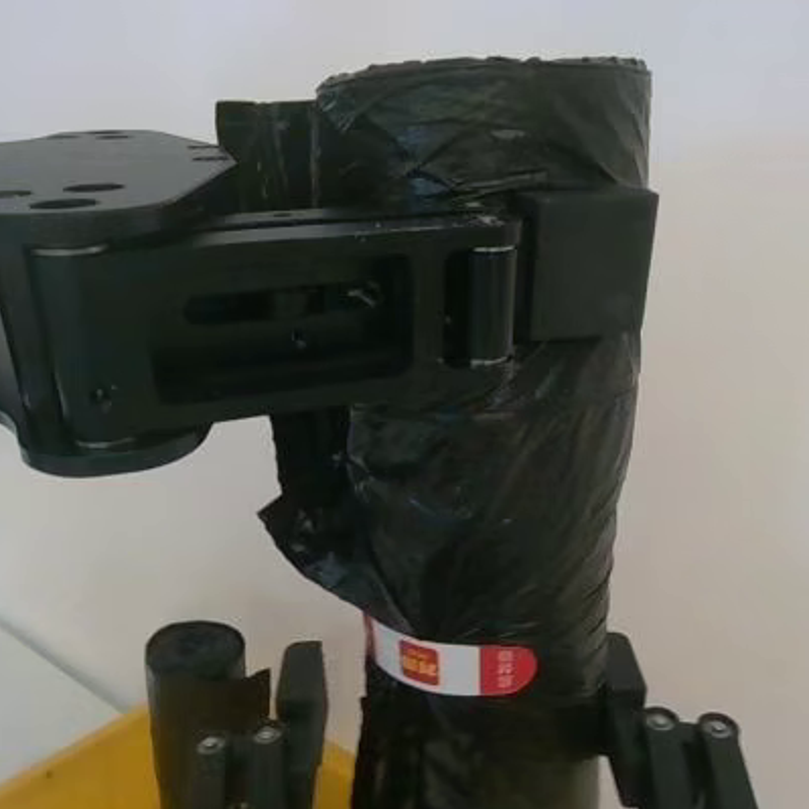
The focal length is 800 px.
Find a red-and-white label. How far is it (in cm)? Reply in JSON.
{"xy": [453, 666], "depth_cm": 13.9}
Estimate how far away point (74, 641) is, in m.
0.614
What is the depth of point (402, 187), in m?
0.112
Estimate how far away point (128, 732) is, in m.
0.459
